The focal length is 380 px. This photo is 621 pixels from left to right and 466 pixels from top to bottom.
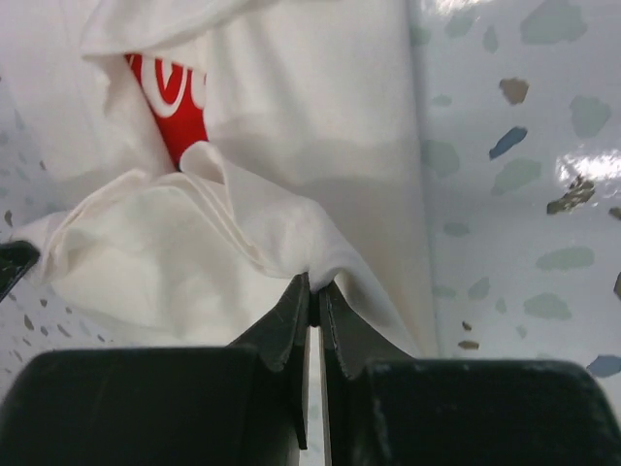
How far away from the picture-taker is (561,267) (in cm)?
16.6

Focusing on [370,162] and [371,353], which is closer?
[371,353]

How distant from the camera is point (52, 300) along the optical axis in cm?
37.6

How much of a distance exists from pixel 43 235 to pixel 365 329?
21.0cm

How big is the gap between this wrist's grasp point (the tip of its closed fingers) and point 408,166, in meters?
0.07

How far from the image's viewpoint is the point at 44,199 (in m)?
0.30

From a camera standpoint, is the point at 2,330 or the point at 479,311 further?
the point at 2,330

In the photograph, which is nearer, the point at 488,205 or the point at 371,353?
the point at 371,353

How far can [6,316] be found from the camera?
440 mm

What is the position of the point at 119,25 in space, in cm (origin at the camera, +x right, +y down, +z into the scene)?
(-8.9, -9.6, 17.0)

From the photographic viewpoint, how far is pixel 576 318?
17.4 centimetres

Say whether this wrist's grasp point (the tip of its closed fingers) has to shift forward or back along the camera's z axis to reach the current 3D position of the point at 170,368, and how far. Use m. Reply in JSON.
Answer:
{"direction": "back", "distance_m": 0.117}

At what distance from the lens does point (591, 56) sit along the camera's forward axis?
0.13 m

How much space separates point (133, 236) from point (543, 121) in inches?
7.67

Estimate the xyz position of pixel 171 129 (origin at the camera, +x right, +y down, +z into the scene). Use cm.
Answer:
(-8.1, -6.1, 21.0)

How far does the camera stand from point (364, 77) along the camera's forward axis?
0.515 feet

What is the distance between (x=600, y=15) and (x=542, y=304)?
0.12m

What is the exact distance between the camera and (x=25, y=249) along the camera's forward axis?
0.22 m

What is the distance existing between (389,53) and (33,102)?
0.22 meters

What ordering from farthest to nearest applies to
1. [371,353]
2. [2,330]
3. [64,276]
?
[2,330] > [64,276] > [371,353]

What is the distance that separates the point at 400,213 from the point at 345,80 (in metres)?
0.06

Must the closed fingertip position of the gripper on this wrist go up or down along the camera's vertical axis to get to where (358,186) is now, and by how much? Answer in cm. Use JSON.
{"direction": "up", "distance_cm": 4.2}

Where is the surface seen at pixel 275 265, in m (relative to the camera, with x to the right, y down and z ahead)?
(-0.018, 0.011, 0.156)

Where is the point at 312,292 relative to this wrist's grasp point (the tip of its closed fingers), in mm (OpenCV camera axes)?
(0, 0, -21)

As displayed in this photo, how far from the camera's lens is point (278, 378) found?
0.139 feet

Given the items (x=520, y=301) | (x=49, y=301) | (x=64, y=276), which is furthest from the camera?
(x=49, y=301)

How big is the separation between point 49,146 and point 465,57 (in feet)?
0.81
